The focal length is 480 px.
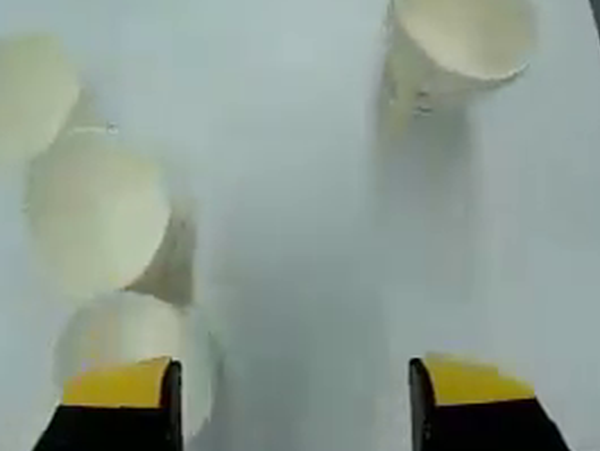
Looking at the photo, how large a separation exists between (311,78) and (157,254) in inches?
6.07

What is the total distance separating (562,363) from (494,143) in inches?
6.07

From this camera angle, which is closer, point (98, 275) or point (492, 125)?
point (98, 275)

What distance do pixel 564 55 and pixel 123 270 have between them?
12.49 inches

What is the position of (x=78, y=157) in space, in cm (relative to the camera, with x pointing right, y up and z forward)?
(-9.6, 2.6, 19.0)

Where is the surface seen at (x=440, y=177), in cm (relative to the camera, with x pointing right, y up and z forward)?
(8.5, 2.7, 28.1)

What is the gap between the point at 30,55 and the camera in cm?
19.5

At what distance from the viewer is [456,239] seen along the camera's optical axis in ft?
0.914

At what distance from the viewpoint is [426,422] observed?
90mm

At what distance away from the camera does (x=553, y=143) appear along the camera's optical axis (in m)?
0.287

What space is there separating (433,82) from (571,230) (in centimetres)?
16.3

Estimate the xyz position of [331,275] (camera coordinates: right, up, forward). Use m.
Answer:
(0.018, -0.029, 0.274)

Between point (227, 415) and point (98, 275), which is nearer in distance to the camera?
point (98, 275)

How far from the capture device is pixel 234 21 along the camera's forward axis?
0.286 meters

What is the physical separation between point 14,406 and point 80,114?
0.201m

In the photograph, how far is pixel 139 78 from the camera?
0.918 feet

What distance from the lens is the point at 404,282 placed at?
275 mm

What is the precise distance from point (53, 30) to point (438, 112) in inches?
10.50

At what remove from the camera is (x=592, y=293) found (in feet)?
0.917

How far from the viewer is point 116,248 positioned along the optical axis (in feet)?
0.617
